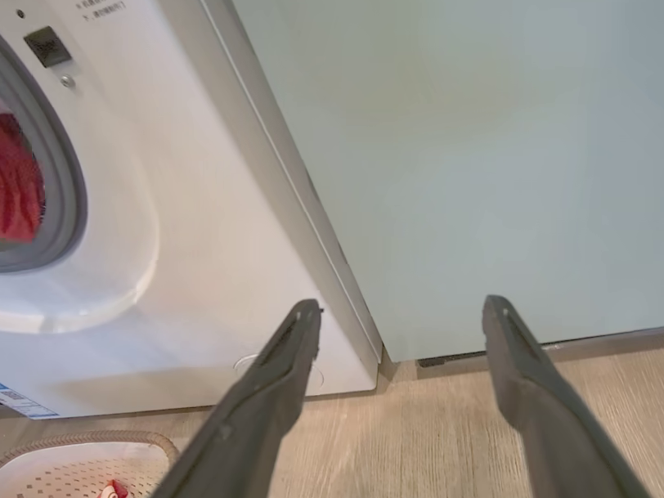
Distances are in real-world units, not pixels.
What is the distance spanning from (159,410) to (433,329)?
0.46m

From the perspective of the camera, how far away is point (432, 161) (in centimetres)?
28.6

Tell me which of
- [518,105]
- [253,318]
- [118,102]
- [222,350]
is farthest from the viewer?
[222,350]

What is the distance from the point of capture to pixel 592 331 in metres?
0.41

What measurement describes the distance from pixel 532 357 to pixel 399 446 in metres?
0.47

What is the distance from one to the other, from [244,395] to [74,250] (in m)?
0.42

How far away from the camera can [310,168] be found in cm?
30.2

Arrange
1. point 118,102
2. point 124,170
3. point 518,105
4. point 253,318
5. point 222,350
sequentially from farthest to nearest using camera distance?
point 222,350
point 253,318
point 124,170
point 118,102
point 518,105

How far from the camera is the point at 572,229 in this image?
314 mm

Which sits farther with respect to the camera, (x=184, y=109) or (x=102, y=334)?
(x=102, y=334)

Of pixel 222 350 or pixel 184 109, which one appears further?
pixel 222 350

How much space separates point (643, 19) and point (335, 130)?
0.660 feet

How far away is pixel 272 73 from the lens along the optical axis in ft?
0.84

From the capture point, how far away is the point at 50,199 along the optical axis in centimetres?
38.0

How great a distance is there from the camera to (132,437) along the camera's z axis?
45.1 centimetres

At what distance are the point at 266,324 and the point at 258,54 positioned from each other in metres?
0.28

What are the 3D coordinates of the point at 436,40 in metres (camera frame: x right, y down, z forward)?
(0.062, -0.124, 0.229)

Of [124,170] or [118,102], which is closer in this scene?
[118,102]

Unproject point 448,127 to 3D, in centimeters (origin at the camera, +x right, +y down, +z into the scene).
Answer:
(8.0, -8.3, 26.6)

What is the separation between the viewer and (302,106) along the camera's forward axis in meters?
0.27

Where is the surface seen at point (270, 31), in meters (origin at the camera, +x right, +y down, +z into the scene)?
(-0.036, -0.128, 0.240)

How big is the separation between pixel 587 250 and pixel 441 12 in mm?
243

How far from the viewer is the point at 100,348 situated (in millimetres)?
517
